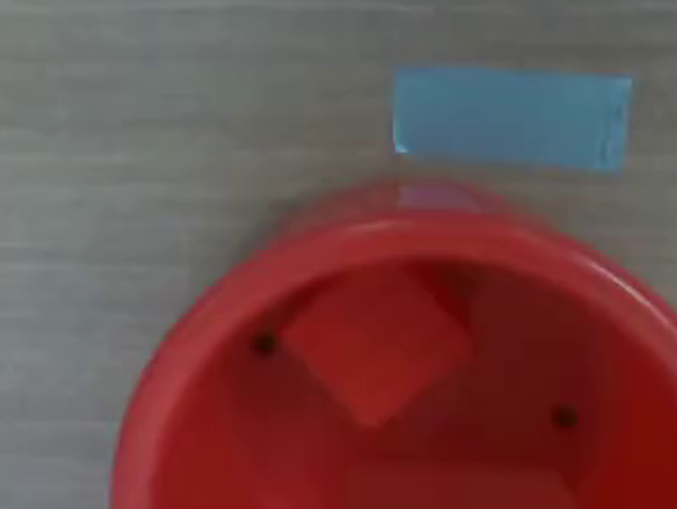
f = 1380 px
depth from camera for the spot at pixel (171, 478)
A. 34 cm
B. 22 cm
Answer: B
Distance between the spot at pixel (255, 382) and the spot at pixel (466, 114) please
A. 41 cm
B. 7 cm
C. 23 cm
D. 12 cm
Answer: B
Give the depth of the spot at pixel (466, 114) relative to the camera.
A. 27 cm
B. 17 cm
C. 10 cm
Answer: A
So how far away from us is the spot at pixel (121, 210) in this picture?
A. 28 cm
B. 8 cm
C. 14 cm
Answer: A
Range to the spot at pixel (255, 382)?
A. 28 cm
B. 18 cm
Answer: A
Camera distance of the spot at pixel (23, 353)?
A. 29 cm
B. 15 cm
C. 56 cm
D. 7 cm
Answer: A
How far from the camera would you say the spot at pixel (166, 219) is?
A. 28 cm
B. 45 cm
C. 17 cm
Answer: A
